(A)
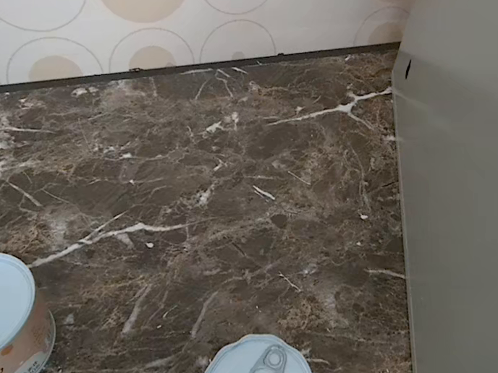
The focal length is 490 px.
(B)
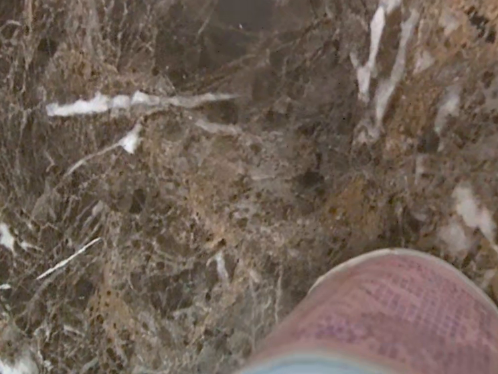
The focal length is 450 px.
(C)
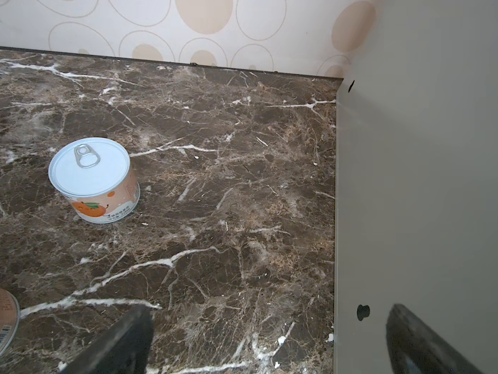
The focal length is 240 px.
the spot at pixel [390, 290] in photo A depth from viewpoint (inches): 17.2
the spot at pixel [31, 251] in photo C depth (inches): 11.1
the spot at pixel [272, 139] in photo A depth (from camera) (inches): 21.3
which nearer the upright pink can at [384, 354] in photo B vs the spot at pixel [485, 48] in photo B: upright pink can at [384, 354] in photo B
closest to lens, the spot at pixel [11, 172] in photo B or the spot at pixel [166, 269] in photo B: spot at pixel [166, 269] in photo B
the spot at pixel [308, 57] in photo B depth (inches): 5.7
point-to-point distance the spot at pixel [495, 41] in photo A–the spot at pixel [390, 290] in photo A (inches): 9.0
